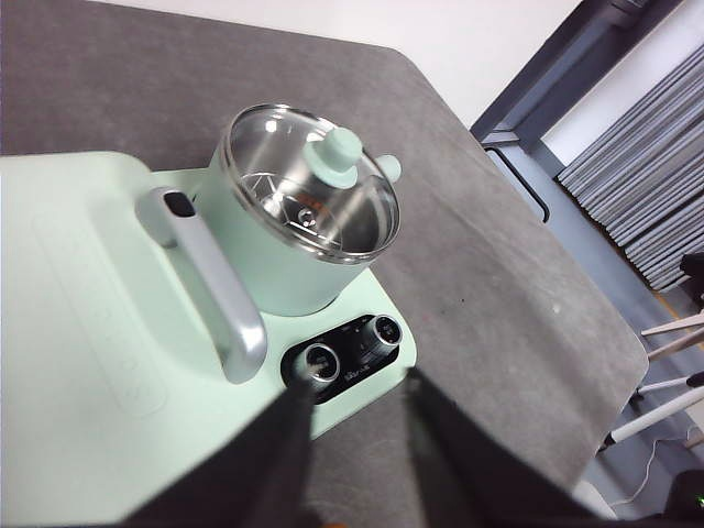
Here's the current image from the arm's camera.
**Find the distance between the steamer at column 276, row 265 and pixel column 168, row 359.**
100 millimeters

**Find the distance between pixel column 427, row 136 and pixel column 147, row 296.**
683 millimeters

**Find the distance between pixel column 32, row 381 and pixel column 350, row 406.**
222 millimeters

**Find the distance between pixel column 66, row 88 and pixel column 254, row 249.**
308 millimeters

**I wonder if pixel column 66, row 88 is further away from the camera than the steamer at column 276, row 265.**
Yep

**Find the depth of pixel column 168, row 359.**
306 millimeters

